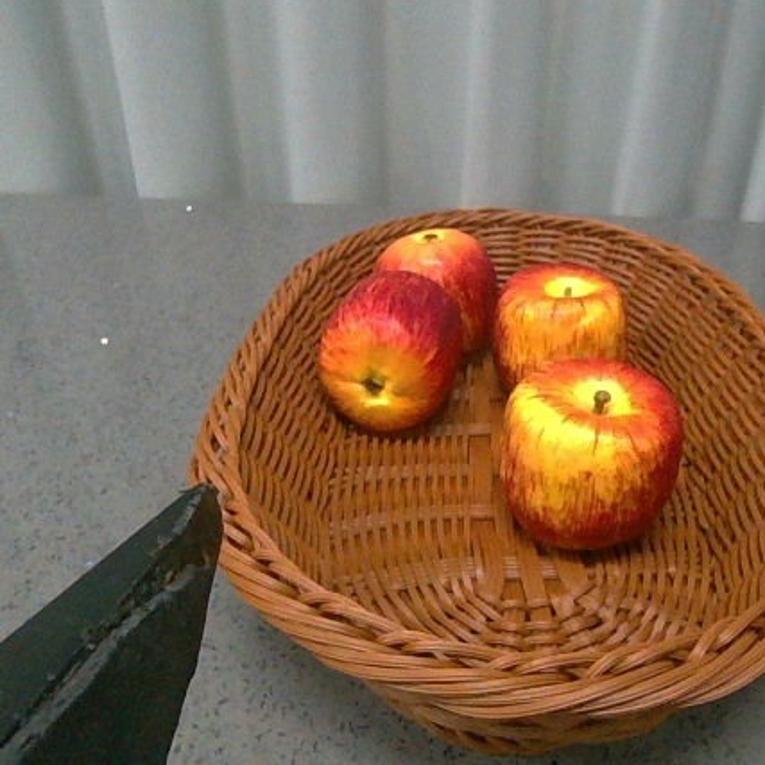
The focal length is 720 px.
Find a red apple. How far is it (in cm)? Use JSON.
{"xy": [558, 309], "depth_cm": 33.3}
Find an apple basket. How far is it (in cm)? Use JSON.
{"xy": [375, 545], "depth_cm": 28.0}
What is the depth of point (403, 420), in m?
0.330
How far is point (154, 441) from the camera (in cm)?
35.5
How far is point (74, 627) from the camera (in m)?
0.070
